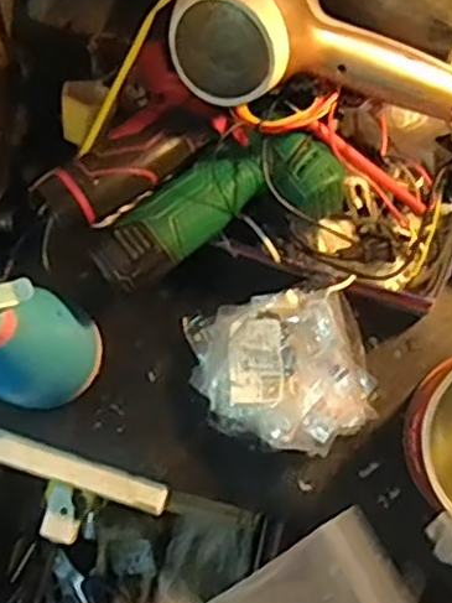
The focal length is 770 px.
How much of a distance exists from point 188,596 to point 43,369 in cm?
27.9

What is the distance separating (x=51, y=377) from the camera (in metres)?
0.522

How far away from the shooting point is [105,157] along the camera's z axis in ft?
1.633

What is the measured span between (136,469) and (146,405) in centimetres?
4.8

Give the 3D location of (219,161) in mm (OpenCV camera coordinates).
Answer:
(-4, -97, 528)

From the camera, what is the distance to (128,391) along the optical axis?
593mm

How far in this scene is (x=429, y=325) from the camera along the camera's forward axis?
23.45 inches

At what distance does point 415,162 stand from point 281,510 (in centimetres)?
27.6

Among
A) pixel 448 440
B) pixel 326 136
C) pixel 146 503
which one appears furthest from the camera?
pixel 448 440

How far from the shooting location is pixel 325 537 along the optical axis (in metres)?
0.430

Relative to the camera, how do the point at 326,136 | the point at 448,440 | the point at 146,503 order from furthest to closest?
the point at 448,440, the point at 146,503, the point at 326,136

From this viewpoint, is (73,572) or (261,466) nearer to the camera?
(261,466)

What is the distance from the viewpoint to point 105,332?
611mm

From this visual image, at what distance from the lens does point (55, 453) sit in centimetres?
58.9

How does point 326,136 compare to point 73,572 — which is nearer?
point 326,136

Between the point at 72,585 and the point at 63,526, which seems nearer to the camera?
the point at 63,526

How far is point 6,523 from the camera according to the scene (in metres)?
0.751

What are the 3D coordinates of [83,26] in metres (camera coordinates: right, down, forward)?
(-0.122, -0.236, 0.650)

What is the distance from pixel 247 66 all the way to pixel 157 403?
26.3 centimetres

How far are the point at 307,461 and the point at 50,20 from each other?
16.76 inches

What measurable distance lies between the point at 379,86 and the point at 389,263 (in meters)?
0.132

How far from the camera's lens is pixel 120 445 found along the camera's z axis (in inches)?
23.19

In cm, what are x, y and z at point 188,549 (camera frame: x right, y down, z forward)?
(-3.2, 21.6, 68.8)
